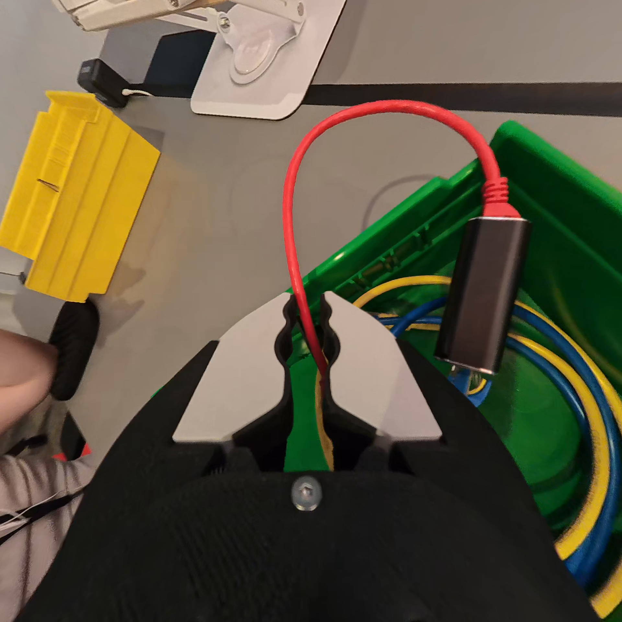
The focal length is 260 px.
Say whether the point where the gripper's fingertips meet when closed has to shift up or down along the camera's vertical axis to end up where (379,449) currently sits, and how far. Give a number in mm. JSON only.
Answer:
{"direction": "down", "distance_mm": 39}

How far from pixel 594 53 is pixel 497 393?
25.0cm

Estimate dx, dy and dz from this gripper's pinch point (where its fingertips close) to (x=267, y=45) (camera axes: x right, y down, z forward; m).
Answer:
(-0.054, -0.332, 0.188)

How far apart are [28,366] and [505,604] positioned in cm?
64.5

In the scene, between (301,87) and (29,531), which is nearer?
(301,87)

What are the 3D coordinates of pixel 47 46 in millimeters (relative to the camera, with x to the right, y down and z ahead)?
(-1898, -1907, 1879)

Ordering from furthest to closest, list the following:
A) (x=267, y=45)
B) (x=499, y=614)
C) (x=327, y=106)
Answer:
1. (x=267, y=45)
2. (x=327, y=106)
3. (x=499, y=614)

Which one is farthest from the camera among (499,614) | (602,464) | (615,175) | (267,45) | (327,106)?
(267,45)

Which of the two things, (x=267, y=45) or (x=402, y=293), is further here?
(x=267, y=45)

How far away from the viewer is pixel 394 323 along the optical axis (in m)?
0.19

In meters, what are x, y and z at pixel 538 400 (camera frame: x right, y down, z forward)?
(0.150, 0.059, 0.171)

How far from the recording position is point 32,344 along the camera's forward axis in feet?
1.48

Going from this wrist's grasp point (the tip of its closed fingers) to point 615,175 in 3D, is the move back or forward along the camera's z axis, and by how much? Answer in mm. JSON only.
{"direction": "forward", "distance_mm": 26}

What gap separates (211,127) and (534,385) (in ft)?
1.59

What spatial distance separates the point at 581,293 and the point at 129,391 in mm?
501

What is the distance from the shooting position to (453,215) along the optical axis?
15.5 cm

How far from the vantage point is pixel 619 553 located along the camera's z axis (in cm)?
13.5

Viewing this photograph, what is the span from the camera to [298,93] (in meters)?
0.31

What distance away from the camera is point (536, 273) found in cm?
15.9

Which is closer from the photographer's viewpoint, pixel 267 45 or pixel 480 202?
pixel 480 202

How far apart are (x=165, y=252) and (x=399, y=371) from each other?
413 millimetres

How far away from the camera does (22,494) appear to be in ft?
1.37

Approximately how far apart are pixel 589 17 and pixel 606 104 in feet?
0.24

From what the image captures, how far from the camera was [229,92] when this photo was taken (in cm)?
36.8

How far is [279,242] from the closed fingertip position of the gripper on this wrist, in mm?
170

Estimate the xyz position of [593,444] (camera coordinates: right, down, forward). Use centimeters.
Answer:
(15.2, 7.2, 14.1)

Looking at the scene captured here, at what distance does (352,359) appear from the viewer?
0.09 m
